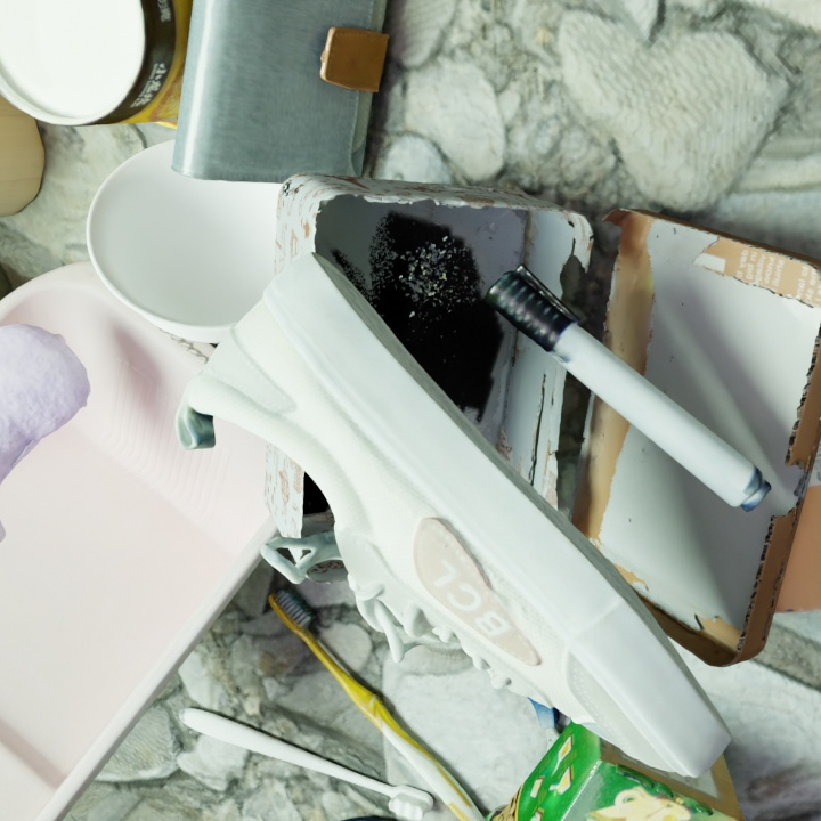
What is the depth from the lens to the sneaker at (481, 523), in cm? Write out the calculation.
Opposite edges: (261, 295), (701, 778)
Actual span across the view ≈ 24.1 cm
Apparent span = √((701 − 261)² + (778 − 295)²) = 653 px
Focal length ≈ 1050 px
Depth = focal length × actual span / apparent span = 1050 × 24.1 / 653 = 38.8 cm
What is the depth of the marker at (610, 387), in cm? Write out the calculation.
Opposite edges: (498, 279), (759, 504)
Actual span across the view ≈ 13.0 cm
Apparent span = √((759 − 498)² + (504 − 279)²) = 345 px
Depth = focal length × actual span / apparent span = 1050 × 13.0 / 345 = 39.6 cm
